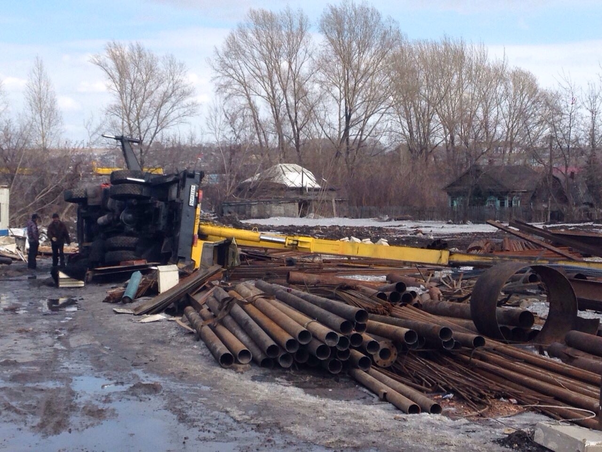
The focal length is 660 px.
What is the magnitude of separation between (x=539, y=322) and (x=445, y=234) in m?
26.0

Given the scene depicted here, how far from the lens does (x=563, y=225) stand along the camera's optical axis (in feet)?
141

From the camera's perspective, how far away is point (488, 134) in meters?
61.9

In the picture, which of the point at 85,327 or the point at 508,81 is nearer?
the point at 85,327

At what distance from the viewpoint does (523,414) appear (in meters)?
6.08

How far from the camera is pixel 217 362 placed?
25.7 ft

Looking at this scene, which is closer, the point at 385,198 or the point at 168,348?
the point at 168,348

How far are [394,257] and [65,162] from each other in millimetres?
27845

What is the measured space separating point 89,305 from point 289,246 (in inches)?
233

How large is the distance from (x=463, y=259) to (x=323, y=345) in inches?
377

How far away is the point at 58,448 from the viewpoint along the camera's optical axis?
516 centimetres

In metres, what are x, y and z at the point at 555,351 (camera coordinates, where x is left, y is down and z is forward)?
(-2.77, 1.36, 7.16)

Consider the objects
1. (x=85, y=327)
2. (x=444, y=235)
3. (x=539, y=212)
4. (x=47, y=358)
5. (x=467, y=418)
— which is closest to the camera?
(x=467, y=418)

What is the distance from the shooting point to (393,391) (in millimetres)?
6449

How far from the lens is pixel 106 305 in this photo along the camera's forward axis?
492 inches

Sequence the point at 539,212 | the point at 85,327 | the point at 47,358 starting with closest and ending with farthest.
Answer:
1. the point at 47,358
2. the point at 85,327
3. the point at 539,212

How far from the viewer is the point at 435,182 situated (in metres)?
69.9

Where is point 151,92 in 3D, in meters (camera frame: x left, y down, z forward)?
(15.32, -13.64, 67.31)

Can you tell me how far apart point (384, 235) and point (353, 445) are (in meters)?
28.0

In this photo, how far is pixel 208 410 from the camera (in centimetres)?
616

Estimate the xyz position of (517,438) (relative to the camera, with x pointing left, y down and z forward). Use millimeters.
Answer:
(-1737, 1703, 5289)

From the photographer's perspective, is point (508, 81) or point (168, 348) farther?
point (508, 81)

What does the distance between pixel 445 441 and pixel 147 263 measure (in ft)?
35.6
